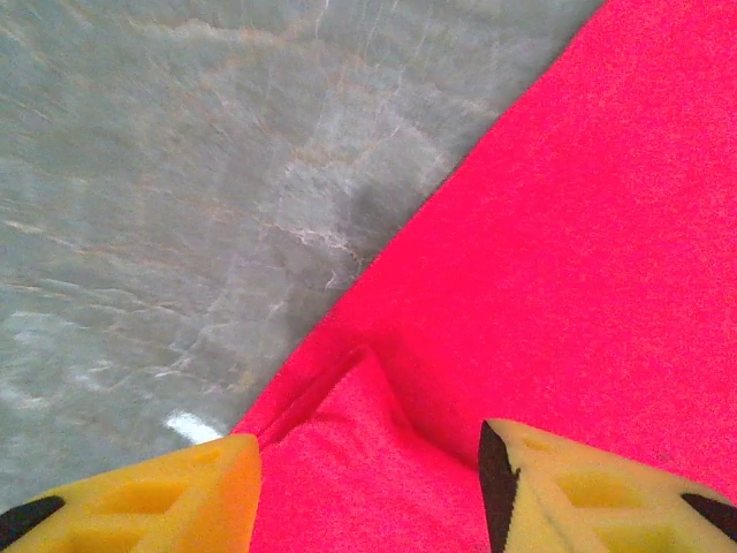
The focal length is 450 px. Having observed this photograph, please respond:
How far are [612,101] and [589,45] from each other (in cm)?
1.9

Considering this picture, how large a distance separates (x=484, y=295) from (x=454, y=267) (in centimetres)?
1.4

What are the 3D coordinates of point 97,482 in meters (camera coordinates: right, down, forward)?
(-0.041, 0.032, 0.069)

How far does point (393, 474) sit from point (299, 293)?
73 millimetres

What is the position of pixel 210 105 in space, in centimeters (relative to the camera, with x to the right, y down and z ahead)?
(-5.1, -5.8, 15.1)

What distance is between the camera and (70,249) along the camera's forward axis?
0.160 metres

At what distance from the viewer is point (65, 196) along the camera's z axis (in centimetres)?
15.7

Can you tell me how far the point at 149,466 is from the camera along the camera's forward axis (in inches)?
2.95

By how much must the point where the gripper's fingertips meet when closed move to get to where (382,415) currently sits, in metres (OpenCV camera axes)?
(0.006, 0.013, 0.065)

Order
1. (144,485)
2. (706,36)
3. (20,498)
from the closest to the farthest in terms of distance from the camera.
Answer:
(144,485) → (706,36) → (20,498)

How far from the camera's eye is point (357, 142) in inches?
5.95

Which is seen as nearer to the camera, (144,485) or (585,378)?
(144,485)

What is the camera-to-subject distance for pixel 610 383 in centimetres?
15.8

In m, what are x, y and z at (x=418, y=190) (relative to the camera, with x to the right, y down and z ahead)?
(0.019, -0.029, 0.152)

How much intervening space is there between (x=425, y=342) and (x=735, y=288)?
0.349 ft

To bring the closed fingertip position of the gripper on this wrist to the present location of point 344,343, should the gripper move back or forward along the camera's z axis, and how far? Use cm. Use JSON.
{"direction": "forward", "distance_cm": 6.6}

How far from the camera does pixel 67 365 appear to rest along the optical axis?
0.165 meters

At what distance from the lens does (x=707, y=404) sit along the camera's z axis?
158 mm

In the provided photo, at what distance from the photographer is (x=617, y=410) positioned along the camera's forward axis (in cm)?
15.9

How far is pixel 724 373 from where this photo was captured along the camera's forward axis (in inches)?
6.15

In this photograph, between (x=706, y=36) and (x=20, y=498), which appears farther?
(x=20, y=498)

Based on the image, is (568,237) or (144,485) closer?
(144,485)

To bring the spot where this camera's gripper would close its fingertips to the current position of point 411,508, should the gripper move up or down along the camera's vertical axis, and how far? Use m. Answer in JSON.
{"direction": "down", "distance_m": 0.050}

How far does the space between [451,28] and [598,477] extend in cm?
13.5

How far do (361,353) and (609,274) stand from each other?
0.089 metres

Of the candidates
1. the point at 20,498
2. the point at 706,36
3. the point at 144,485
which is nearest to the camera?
the point at 144,485

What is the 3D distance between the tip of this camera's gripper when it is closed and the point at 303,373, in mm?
72
